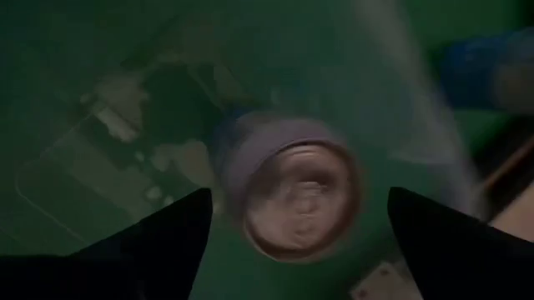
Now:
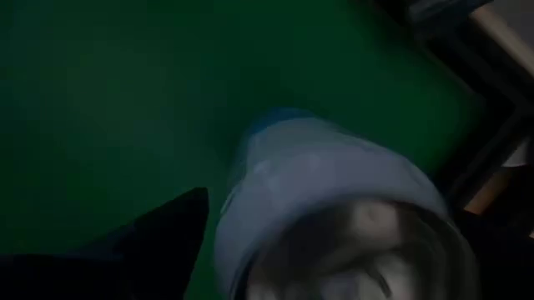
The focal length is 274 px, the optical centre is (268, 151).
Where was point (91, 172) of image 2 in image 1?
[356, 36]
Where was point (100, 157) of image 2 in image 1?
[366, 27]
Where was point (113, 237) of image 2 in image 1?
on the gripper
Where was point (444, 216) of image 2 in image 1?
on the gripper
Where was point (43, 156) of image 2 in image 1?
[333, 12]
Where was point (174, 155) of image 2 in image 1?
[407, 44]
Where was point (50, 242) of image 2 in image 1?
[307, 80]
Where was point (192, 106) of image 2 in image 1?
[429, 15]
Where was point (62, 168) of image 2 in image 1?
[340, 26]
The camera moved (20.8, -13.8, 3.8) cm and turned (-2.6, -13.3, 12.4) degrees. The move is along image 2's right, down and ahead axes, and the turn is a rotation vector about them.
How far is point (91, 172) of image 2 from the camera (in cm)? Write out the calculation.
Match in image 1: (356, 36)
Lens distortion: small
Corrected for the turn = (356, 36) rotated by (2.6, 13.3, -12.4) degrees = (403, -17)
Parallax in x = 403 - 91 = 312 px
Pixels from centre = 403 - 268 = 135 px
Depth = (focal length * move right - pixels from centre * move ahead) / parallax = (274 * 20.8 - 135 * 3.8) / 312 = (5699.2 - 513) / 312 = 5186.2 / 312 = 16.6 cm
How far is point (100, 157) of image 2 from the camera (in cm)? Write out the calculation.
Match in image 1: (366, 27)
Lens distortion: small
Corrected for the turn = (366, 27) rotated by (2.6, 13.3, -12.4) degrees = (413, -31)
Parallax in x = 413 - 100 = 313 px
Pixels from centre = 413 - 268 = 145 px
Depth = (focal length * move right - pixels from centre * move ahead) / parallax = (274 * 20.8 - 145 * 3.8) / 313 = (5699.2 - 551) / 313 = 5148.2 / 313 = 16.4 cm
